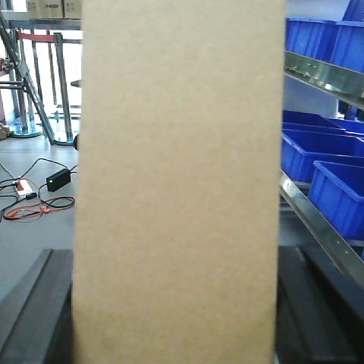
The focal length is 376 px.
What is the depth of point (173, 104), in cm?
8.4
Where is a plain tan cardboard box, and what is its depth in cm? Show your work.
Pixel: (177, 183)
Edge pixels: (78, 178), (278, 184)
Apparent span = √((278 - 78)² + (184 - 178)²) = 200 px
Real span ≈ 4.5 cm
Depth = focal length × real span / apparent span = 376 × 4.5 / 200 = 8.5 cm
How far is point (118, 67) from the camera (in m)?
0.084
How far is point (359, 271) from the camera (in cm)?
115.5
